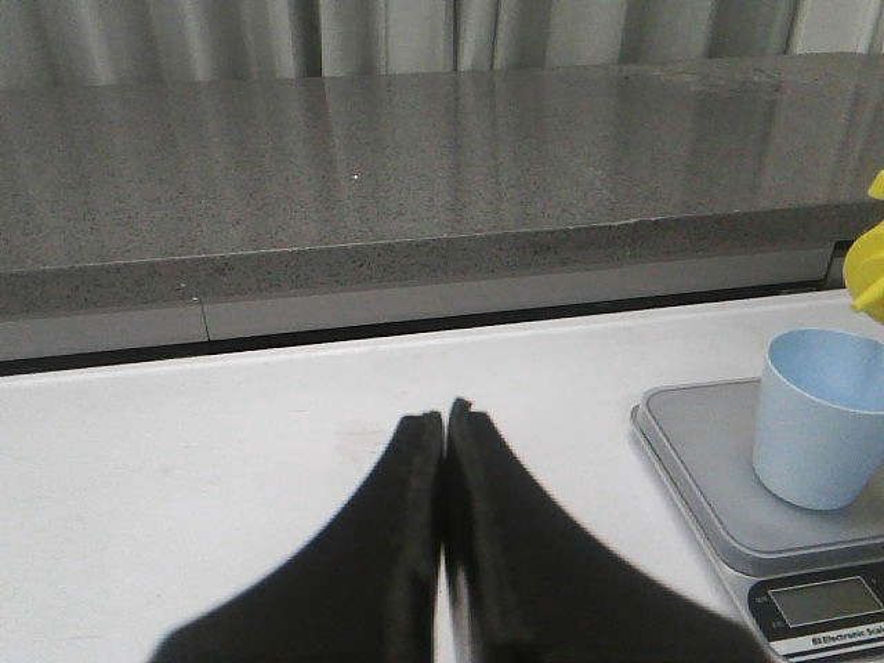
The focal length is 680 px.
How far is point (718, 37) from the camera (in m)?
1.193
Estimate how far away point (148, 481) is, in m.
0.464
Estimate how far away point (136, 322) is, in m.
0.571
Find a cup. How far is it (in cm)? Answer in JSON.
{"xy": [818, 449], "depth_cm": 37.0}
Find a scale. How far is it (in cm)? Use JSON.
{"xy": [799, 569], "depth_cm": 37.4}
